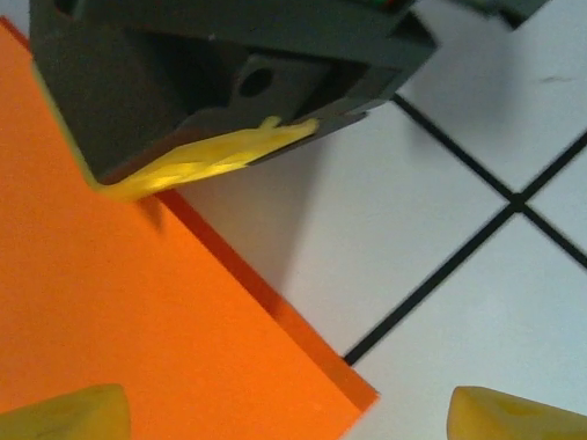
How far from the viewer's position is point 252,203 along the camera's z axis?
14.5 cm

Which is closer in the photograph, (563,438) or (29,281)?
(563,438)

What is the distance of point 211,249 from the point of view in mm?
142

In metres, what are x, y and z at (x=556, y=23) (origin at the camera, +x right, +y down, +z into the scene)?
(0.086, -0.064, 0.154)

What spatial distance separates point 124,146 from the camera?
81mm

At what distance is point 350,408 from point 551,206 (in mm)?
83

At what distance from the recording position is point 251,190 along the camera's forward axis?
14.6cm

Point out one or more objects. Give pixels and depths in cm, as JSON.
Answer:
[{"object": "worktop", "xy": [491, 136], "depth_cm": 14.4}]

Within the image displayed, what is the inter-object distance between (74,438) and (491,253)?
4.51 inches

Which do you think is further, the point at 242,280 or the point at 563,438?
the point at 242,280

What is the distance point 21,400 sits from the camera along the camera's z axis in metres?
0.133

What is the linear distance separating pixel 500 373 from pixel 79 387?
121mm

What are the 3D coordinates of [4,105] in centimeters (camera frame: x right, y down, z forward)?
(-10.6, -4.2, 16.5)

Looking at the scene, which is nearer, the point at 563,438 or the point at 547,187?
the point at 563,438

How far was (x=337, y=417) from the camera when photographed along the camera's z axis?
123 millimetres

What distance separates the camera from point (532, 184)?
0.453ft

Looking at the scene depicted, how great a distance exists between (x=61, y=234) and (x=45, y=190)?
1.8 centimetres

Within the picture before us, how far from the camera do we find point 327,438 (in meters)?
0.122
